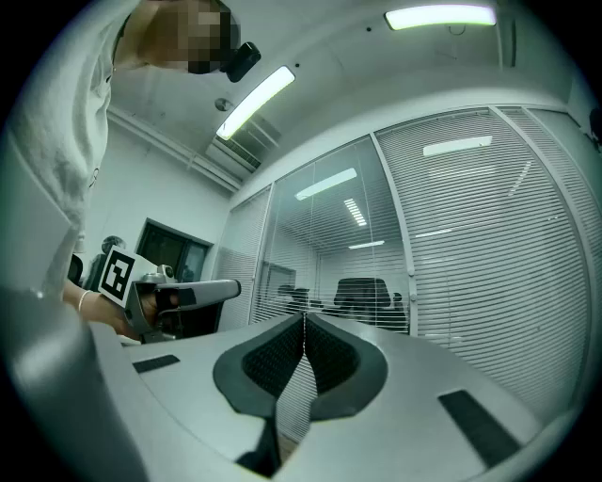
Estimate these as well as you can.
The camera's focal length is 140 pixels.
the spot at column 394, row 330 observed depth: 50 cm
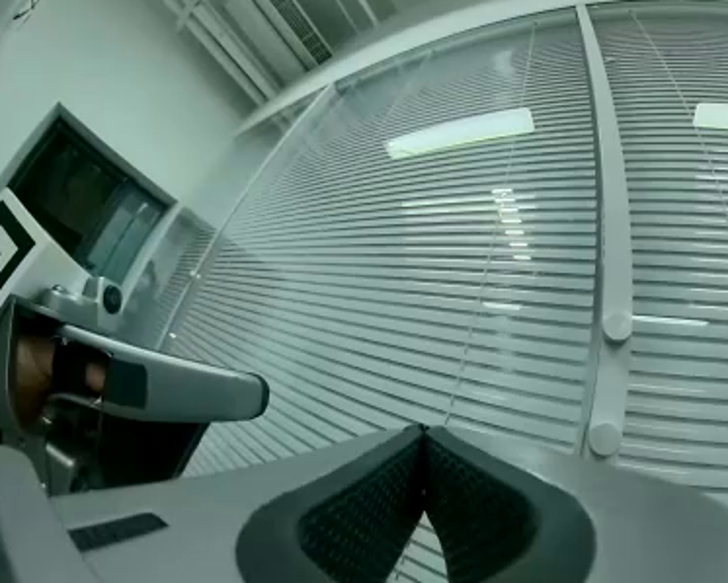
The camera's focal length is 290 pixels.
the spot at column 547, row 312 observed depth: 33 cm
